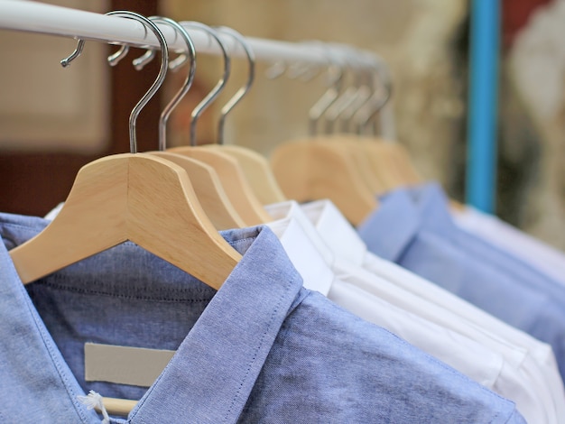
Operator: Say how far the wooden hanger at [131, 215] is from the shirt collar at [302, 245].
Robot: Roughly 12.7 cm.
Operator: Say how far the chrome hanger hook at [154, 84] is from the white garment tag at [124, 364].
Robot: Roughly 21.7 cm.
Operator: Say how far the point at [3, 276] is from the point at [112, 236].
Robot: Roughly 8.1 cm.
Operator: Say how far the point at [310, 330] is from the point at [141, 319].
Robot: Roughly 16.7 cm.
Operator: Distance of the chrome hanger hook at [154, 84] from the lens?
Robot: Looks like 83.7 cm.
